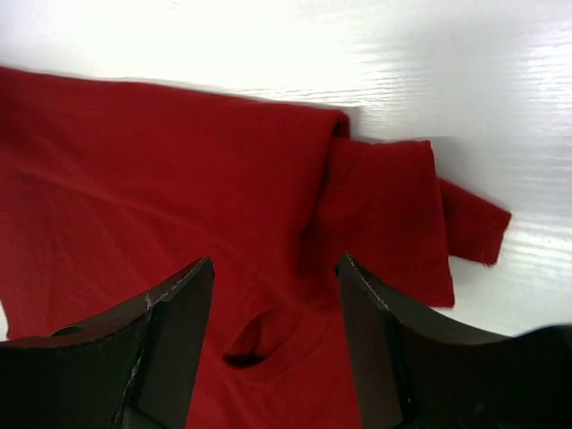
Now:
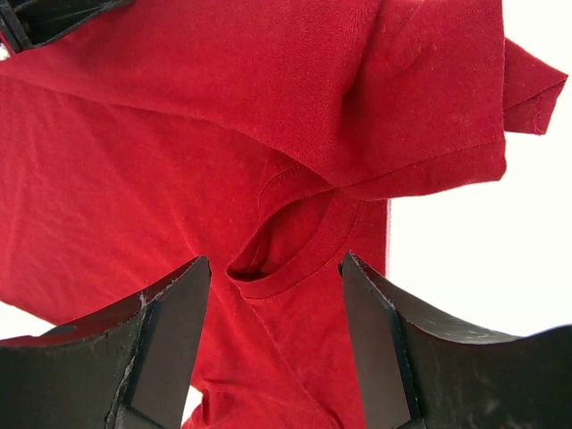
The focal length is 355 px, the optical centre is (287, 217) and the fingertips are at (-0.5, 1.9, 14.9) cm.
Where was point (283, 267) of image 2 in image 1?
[272, 356]
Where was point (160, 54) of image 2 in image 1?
[148, 168]
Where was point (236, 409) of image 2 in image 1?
out of view
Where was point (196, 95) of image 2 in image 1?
[179, 206]
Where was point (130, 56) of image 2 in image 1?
[124, 167]
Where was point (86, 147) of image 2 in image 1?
[98, 235]
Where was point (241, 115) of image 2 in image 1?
[218, 229]
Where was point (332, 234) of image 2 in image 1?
[310, 332]
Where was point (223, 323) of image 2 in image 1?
[227, 395]
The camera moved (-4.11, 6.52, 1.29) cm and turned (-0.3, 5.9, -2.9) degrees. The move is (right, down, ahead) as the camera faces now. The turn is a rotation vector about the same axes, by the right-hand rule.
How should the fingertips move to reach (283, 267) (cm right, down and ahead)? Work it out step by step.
In image 1: (272, 356)
Lens distortion: small
With the camera's turn undone = (272, 356) rotated by (0.3, -5.9, 2.9) degrees = (228, 353)
Disparity in y = 353 - 267 = 86 px
Pixels from centre = 353 - 217 = 136 px
Depth = (focal length · move down - pixels from centre · move ahead) / disparity = (355 · 6.52 - 136 · 1.29) / 86 = (2314.6 - 175.44) / 86 = 2139.16 / 86 = 24.9 cm
Right of the camera = (x - centre x) · depth / focal length = (283 - 287) · 24.9 / 355 = -0.3 cm
Down from the camera = (y - centre y) · depth / focal length = (267 - 217) · 24.9 / 355 = 3.5 cm
Offset = (right, down, depth) - fingertips = (-0.3, 3.5, 24.9) - (-0.5, 1.9, 14.9) = (0.2, 1.6, 10.0) cm
Between the fingers? no
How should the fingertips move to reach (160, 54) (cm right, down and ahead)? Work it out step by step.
In image 1: (148, 168)
Lens distortion: small
With the camera's turn undone = (148, 168) rotated by (0.3, -5.9, 2.9) degrees = (107, 155)
Disparity in y = 155 - 54 = 101 px
Pixels from centre = 155 - 217 = -62 px
Depth = (focal length · move down - pixels from centre · move ahead) / disparity = (355 · 6.52 - (-62) · 1.29) / 101 = (2314.6 - (-79.98)) / 101 = 2394.58 / 101 = 23.7 cm
Right of the camera ≈ -8.6 cm
Down from the camera ≈ -11.0 cm
Offset = (right, down, depth) - fingertips = (-8.6, -11.0, 23.7) - (-0.5, 1.9, 14.9) = (-8.1, -12.9, 8.8) cm
Between the fingers? no
